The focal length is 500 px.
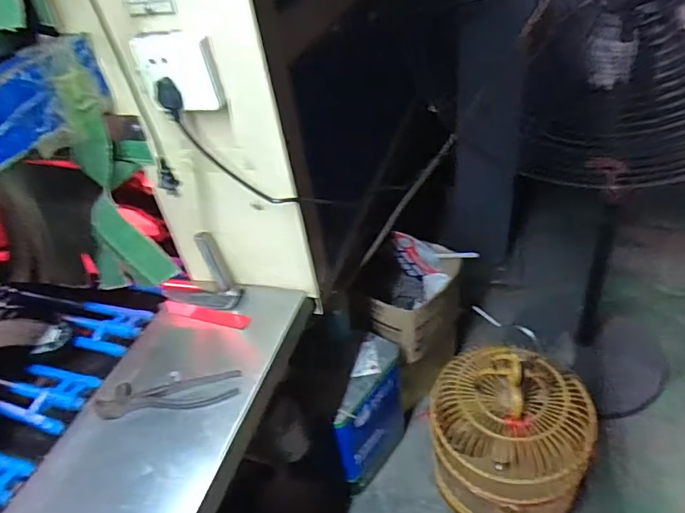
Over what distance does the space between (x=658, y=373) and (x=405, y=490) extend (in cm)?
77.5

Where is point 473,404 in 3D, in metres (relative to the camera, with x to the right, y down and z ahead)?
(0.279, 0.314, 1.063)

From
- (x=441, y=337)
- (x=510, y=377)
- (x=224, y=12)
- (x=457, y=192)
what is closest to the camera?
(x=224, y=12)

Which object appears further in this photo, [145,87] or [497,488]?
[497,488]

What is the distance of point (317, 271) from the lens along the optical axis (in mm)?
791

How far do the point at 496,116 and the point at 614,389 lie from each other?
840 mm

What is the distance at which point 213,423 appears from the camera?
647 millimetres

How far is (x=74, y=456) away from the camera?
0.633 metres

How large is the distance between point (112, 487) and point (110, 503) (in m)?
0.020

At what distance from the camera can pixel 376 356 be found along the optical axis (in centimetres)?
116.0

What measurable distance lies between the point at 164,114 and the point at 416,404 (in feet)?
3.490

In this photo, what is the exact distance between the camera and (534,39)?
3.644ft

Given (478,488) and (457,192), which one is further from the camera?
(457,192)

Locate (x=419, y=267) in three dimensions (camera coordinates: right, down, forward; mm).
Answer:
(218, 31, 1417)

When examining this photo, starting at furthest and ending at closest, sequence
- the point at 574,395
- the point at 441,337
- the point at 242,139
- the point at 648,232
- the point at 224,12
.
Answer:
1. the point at 648,232
2. the point at 441,337
3. the point at 574,395
4. the point at 242,139
5. the point at 224,12

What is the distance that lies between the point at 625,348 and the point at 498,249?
469 millimetres

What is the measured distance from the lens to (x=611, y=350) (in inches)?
56.04

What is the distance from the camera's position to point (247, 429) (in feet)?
2.151

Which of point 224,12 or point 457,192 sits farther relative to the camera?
point 457,192

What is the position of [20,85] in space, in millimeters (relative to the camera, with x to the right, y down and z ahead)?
(-359, -191, 556)

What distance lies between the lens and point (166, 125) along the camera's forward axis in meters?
0.650

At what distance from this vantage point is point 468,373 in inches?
42.79

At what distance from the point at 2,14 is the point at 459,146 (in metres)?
1.179
